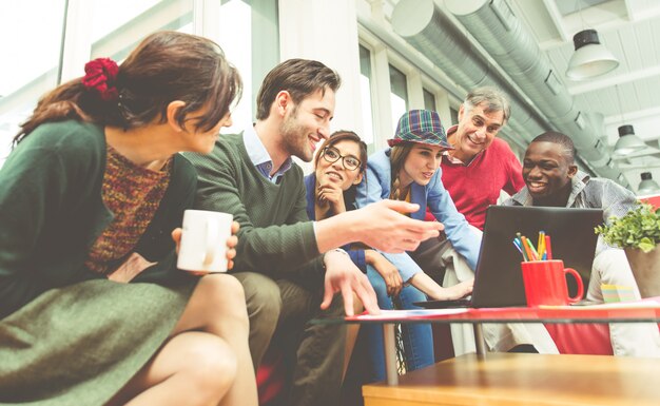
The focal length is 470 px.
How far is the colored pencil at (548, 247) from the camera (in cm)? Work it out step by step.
Edge pixels: (547, 235), (549, 259)
True span across the view ~ 5.8 cm
Span in pixels = sqrt((549 - 547)**2 + (259 - 235)**2) = 24 px
Depth = focal length * true span / span in pixels = 470 * 5.8 / 24 = 113.6 cm
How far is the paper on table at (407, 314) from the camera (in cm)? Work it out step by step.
Edge pixels: (347, 317), (457, 314)
True span across the view ~ 23.6 cm
Span in pixels = sqrt((457 - 347)**2 + (317 - 314)**2) = 110 px
Depth = focal length * true span / span in pixels = 470 * 23.6 / 110 = 100.8 cm
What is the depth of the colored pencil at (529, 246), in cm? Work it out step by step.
Edge pixels: (524, 235), (533, 261)
True span across the view ~ 6.3 cm
Span in pixels = sqrt((533 - 524)**2 + (261 - 235)**2) = 28 px
Depth = focal length * true span / span in pixels = 470 * 6.3 / 28 = 105.8 cm
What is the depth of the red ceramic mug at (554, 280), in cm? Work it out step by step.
Edge pixels: (523, 283), (583, 283)
True span across the view ~ 13.2 cm
Span in pixels = 583 - 523 = 60 px
Depth = focal length * true span / span in pixels = 470 * 13.2 / 60 = 103.4 cm
